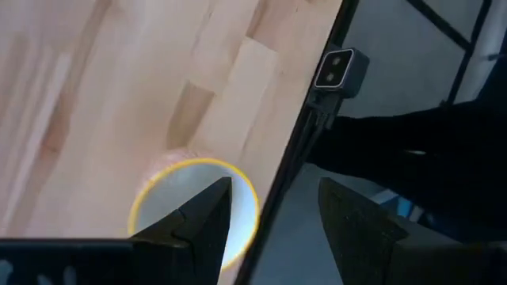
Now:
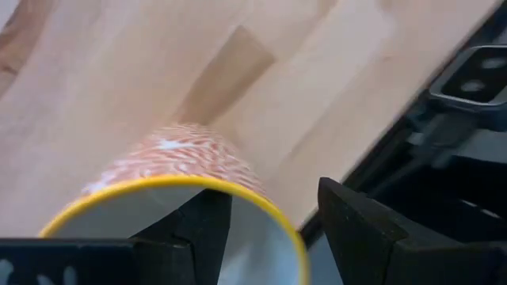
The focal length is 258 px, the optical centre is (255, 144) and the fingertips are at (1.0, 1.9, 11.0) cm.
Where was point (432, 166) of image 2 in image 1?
[327, 127]
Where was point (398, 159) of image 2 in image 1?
[312, 129]
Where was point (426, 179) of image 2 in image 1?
[325, 142]
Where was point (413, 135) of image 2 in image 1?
[315, 113]
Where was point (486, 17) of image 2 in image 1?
[329, 34]
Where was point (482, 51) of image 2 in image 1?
[329, 55]
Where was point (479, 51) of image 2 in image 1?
[328, 55]
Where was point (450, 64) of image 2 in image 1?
[318, 66]
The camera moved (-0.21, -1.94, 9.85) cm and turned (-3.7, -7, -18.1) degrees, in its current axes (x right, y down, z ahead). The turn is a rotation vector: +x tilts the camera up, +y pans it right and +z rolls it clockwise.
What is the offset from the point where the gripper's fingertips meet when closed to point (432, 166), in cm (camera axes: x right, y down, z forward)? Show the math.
Match in image 1: (327, 127)
Lens distortion: small
Without the rotation = (327, 127) rotated by (3.7, 7, 18.1) degrees = (367, 139)
Parallax in x = 367 - 432 = -65 px
Pixels from centre = 367 - 255 = 112 px
Depth = (focal length × move right - pixels from centre × move ahead) / parallax = (258 × (-0.21) - 112 × 9.85) / (-65) = (-54.18 - 1103.2) / (-65) = -1157.38 / (-65) = 17.8 cm
Right of the camera ≈ 12.5 cm
Down from the camera ≈ 1.5 cm
Offset = (right, down, depth) - fingertips = (12.5, 1.5, 17.8) - (1.0, 1.9, 11.0) = (11.5, -0.4, 6.8) cm
Would the fingertips close on that exact spot? no
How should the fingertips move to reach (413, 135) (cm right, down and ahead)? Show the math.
Match in image 1: (315, 113)
Lens distortion: small
Without the rotation = (315, 113) rotated by (3.7, 7, 18.1) degrees = (359, 121)
Parallax in x = 359 - 413 = -54 px
Pixels from centre = 359 - 255 = 104 px
Depth = (focal length × move right - pixels from centre × move ahead) / parallax = (258 × (-0.21) - 104 × 9.85) / (-54) = (-54.18 - 1024.4) / (-54) = -1078.58 / (-54) = 20.0 cm
Right of the camera ≈ 12.4 cm
Down from the camera ≈ -0.7 cm
Offset = (right, down, depth) - fingertips = (12.4, -0.7, 20.0) - (1.0, 1.9, 11.0) = (11.4, -2.6, 9.0) cm
Would the fingertips close on that exact spot? no
